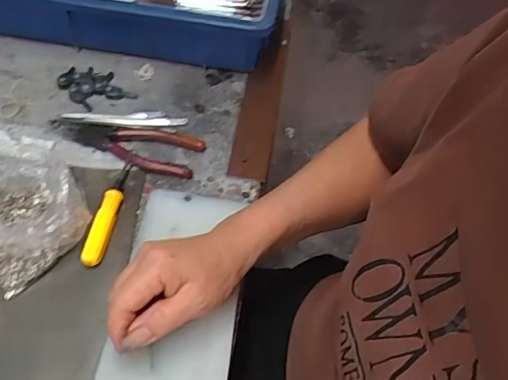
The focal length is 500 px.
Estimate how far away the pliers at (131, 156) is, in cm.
50.5
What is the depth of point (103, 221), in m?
0.445
